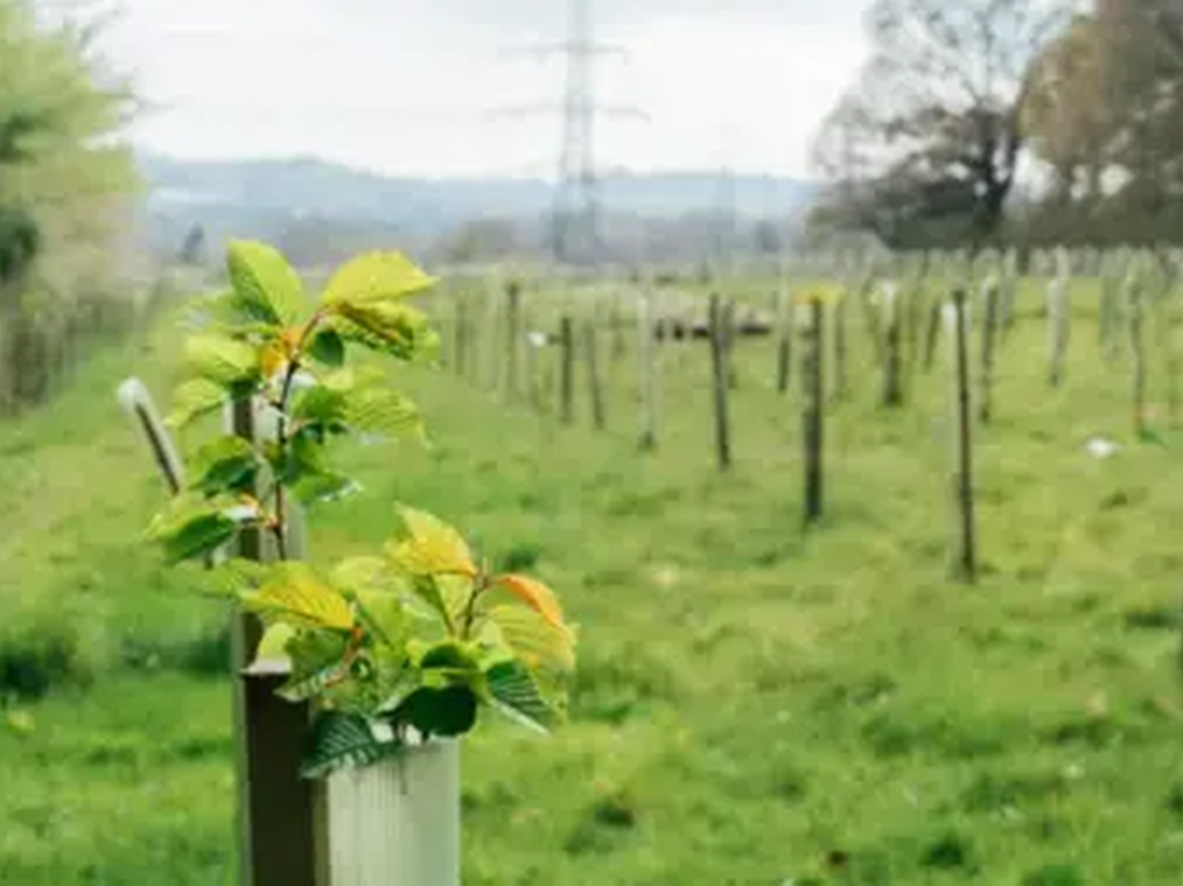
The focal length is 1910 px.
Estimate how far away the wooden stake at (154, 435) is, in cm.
326.0
